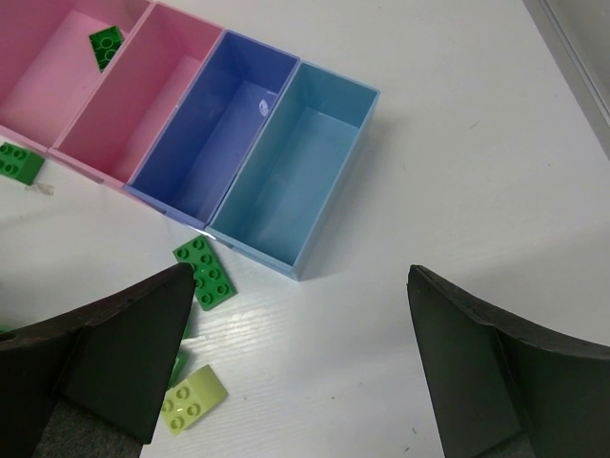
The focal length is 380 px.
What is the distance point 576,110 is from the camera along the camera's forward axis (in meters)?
0.380

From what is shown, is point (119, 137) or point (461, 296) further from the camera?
point (119, 137)

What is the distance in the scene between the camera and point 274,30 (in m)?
0.411

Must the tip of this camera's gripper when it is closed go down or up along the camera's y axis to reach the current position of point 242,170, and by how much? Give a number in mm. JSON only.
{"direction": "up", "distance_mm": 63}

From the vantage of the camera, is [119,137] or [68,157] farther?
[119,137]

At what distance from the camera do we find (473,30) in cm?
40.7

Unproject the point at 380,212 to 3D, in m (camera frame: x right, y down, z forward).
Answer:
(0.064, -0.013, 0.358)

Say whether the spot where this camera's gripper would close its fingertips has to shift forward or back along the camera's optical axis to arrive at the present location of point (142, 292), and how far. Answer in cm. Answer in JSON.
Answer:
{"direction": "back", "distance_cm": 3.9}

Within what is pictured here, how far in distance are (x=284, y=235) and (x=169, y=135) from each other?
132 millimetres

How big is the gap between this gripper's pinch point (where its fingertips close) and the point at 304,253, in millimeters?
146

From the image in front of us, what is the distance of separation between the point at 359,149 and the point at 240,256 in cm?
15.0

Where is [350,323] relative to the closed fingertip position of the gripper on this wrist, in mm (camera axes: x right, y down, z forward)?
(39, 68, 184)

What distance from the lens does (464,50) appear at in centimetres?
40.0

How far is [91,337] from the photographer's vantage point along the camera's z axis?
0.083 meters

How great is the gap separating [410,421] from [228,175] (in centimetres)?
27.6

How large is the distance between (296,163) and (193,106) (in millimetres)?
108

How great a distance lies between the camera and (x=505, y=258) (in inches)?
13.56

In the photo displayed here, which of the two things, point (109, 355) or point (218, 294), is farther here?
point (218, 294)

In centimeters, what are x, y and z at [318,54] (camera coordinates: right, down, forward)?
(0.6, -18.5, 40.2)

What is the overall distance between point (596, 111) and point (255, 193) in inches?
14.17

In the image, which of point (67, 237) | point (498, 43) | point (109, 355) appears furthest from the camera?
point (498, 43)

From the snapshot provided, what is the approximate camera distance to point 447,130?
0.378 meters

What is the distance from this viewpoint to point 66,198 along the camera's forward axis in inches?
14.50

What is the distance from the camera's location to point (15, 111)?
0.390 m

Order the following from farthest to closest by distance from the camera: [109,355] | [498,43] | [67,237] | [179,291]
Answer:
[498,43] → [67,237] → [179,291] → [109,355]

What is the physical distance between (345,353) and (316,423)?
0.062m

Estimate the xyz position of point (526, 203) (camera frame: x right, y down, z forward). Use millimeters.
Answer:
(205, -22, 357)
